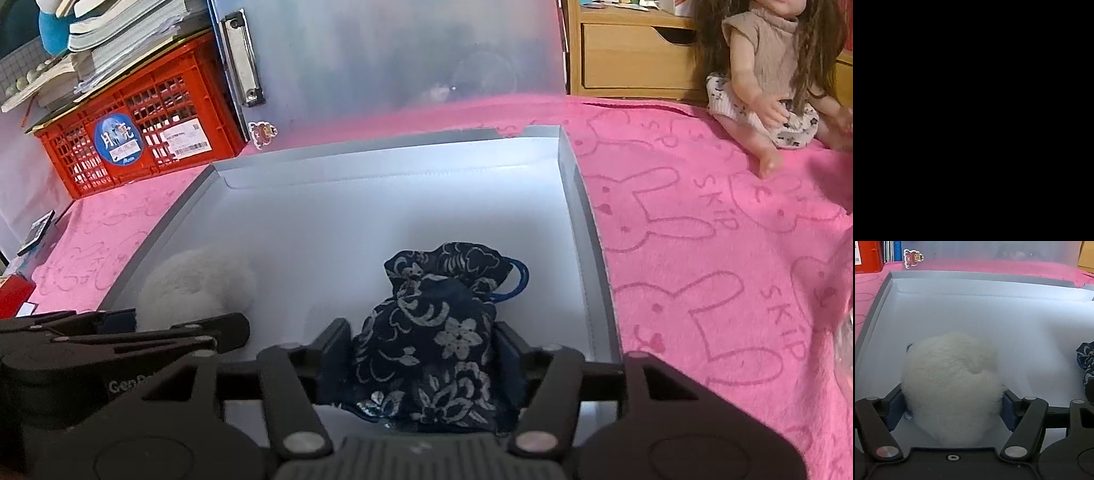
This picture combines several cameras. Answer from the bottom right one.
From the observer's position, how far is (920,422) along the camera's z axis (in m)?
0.13

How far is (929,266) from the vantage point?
0.31m

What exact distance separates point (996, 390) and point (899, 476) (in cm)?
8.8

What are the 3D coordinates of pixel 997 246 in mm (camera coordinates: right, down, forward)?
(41, -187, 326)

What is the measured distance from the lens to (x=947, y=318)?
232 millimetres

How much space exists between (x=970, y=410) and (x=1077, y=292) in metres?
0.25

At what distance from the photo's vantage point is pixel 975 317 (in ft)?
0.79

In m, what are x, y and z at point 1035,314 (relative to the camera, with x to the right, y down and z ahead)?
(0.075, -0.054, 0.257)

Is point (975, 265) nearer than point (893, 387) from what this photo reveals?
No

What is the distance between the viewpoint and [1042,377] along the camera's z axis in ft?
0.65

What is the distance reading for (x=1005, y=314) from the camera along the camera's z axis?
0.820 feet

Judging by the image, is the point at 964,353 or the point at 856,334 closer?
the point at 964,353

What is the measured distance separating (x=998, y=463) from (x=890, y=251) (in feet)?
1.19

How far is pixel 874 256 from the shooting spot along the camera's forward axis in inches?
11.41

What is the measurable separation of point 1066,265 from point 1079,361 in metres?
0.26

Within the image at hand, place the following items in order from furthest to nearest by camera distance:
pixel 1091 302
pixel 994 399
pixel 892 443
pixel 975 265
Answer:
pixel 975 265 → pixel 1091 302 → pixel 994 399 → pixel 892 443

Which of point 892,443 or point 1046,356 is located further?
point 1046,356

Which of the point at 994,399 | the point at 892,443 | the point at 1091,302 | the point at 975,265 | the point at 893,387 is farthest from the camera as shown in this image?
the point at 975,265

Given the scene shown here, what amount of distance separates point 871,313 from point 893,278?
0.08 meters

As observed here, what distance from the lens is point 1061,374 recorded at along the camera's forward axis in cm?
20.1

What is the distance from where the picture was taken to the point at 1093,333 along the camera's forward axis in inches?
9.83

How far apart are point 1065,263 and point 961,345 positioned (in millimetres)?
331

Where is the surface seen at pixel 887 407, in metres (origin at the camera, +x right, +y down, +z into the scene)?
(-0.044, 0.025, 0.105)
